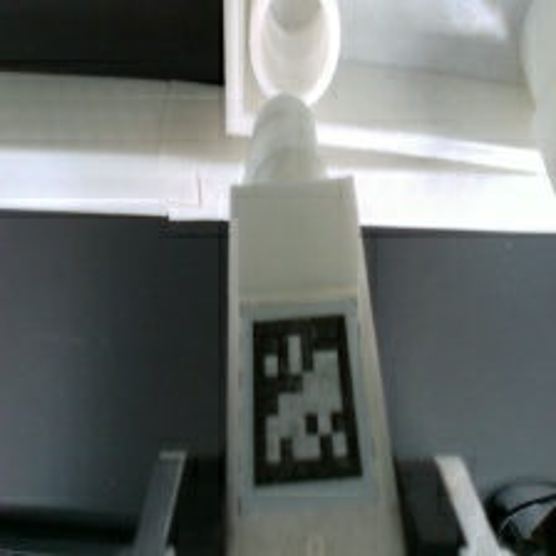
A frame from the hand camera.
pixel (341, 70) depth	7.1 inches
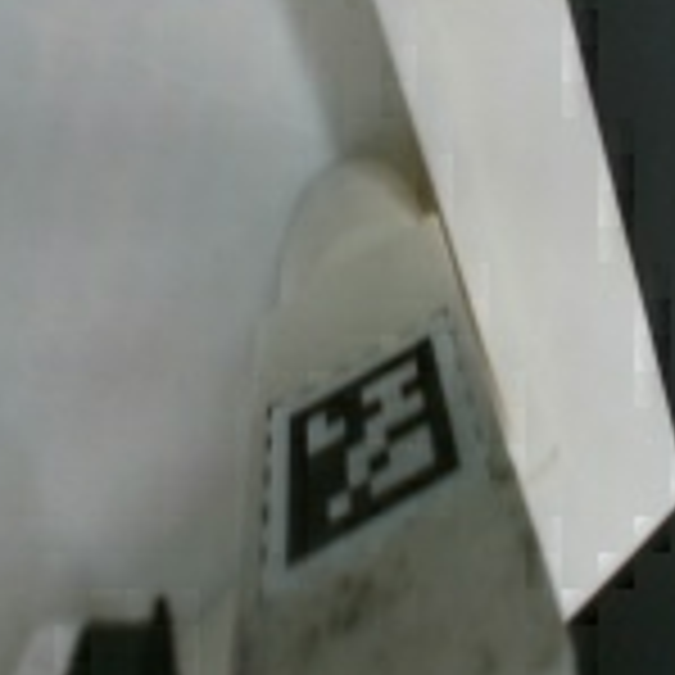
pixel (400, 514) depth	3.1 inches
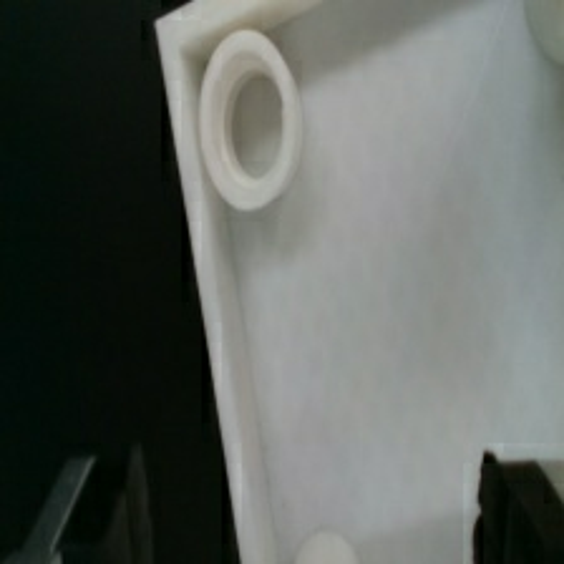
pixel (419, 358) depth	6.3 inches
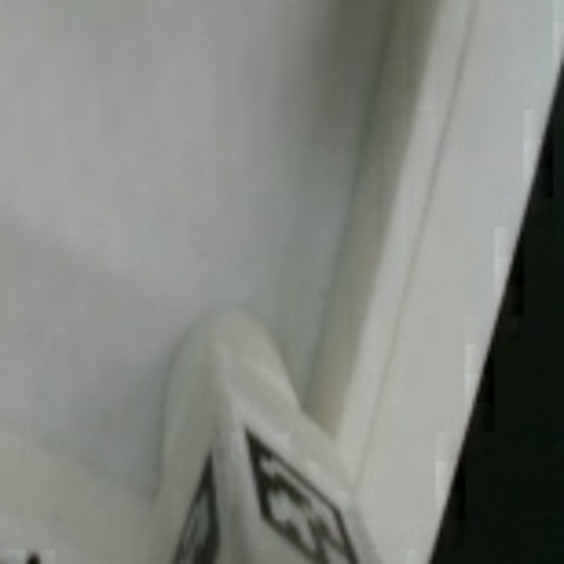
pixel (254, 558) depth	2.9 inches
